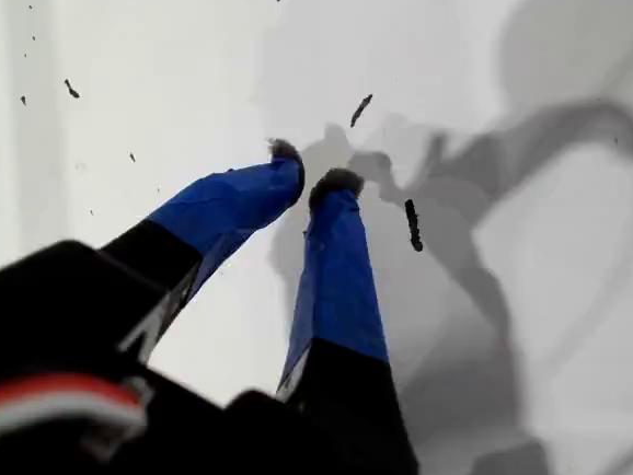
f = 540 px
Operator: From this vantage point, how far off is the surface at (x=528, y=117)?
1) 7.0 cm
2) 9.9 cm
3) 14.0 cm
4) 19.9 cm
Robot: 3)
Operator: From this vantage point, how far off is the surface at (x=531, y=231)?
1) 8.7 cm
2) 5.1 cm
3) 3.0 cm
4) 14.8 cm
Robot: 4)
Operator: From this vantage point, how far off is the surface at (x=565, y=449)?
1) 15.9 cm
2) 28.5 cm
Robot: 1)
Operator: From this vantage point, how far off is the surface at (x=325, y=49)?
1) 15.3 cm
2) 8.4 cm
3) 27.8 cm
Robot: 1)
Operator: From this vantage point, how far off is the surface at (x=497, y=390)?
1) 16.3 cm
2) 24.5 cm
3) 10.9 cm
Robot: 1)
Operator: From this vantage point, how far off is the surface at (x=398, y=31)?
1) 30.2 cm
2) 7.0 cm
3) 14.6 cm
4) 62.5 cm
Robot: 3)
